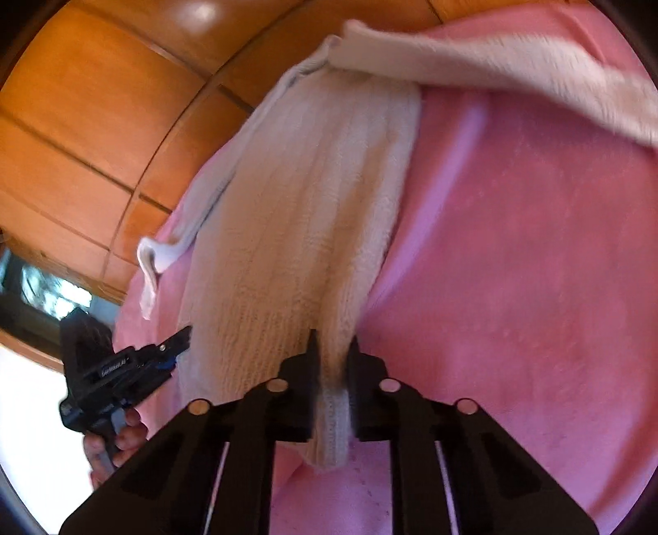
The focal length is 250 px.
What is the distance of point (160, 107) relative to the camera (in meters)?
0.323

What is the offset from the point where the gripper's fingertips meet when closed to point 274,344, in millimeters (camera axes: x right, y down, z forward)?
(-32, 3, 7)

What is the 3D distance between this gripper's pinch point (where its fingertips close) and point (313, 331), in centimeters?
2.0

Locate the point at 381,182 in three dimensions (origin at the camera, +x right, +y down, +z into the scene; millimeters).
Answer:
(28, -48, 124)

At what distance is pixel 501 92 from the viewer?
4.06 inches

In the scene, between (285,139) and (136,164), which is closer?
(285,139)

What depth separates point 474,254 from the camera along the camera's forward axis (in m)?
0.094

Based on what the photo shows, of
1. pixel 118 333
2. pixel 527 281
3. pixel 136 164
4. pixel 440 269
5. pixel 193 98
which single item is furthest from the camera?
pixel 118 333

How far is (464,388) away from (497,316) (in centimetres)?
3.0

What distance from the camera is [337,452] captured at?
0.085 metres

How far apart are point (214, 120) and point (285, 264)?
0.408 m

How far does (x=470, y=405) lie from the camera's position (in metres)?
0.063

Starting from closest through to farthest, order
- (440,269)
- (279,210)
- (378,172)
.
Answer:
(440,269), (378,172), (279,210)

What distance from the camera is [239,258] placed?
0.604 ft

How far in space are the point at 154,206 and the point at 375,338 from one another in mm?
677

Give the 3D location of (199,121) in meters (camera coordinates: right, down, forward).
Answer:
(-0.248, -0.292, 0.371)

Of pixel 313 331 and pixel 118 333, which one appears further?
pixel 118 333

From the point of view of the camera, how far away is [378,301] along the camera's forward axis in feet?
0.367

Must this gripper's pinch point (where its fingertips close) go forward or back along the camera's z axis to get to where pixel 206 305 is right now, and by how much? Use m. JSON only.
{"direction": "forward", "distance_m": 0.069}

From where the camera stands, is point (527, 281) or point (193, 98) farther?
point (193, 98)

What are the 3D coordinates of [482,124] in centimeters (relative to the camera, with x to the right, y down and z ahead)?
(9.0, -8.7, 10.8)

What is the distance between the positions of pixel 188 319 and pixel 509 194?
0.881 feet

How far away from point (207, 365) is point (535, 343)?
207mm

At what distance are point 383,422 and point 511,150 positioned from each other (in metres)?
0.136

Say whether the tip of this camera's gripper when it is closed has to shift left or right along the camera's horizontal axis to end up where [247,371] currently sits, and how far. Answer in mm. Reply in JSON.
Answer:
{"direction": "left", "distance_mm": 52}

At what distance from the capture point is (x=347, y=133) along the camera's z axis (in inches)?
6.35

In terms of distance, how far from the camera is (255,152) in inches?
9.25
